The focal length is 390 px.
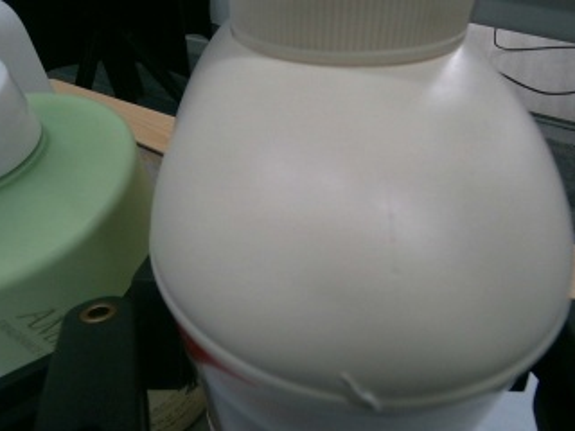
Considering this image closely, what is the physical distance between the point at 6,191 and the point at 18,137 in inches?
0.55

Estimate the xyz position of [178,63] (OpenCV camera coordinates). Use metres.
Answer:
(-0.405, -0.566, 1.449)

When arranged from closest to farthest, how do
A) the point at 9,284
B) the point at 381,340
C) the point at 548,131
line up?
the point at 381,340
the point at 9,284
the point at 548,131

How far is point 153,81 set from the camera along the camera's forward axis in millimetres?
1601

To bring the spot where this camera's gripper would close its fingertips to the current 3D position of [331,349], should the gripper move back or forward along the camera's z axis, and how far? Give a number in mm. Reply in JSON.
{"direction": "back", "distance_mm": 58}

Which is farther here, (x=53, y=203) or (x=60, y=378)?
(x=53, y=203)

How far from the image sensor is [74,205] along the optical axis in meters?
0.098

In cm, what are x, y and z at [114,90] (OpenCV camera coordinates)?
(-64.2, -46.3, 143.7)

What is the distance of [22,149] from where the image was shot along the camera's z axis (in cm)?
9.8

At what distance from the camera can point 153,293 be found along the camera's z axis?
0.254ft

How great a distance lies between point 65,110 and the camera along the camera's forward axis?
0.396ft

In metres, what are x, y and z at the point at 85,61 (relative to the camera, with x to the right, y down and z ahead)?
(-0.649, -0.494, 1.242)

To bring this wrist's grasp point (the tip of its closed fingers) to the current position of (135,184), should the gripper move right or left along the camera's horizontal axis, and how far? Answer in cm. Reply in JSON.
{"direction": "left", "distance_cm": 5.1}

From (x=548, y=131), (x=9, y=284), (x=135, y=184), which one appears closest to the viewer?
(x=9, y=284)

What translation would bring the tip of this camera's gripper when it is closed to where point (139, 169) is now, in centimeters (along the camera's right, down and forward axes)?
(-5.2, -2.0, 0.2)

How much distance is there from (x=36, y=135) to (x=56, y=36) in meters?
1.356

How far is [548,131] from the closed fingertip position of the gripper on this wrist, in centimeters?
157.6

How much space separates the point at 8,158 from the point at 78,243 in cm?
2.7

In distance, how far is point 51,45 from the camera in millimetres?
1190

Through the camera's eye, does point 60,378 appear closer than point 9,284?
Yes

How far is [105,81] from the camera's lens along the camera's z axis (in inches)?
58.67

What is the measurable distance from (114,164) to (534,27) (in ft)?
4.763

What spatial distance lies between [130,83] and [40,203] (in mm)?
1502

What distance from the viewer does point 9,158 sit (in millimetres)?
95

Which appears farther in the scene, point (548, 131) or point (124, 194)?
point (548, 131)

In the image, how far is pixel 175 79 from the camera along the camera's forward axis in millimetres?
1458

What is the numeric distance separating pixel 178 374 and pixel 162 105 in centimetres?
157.0
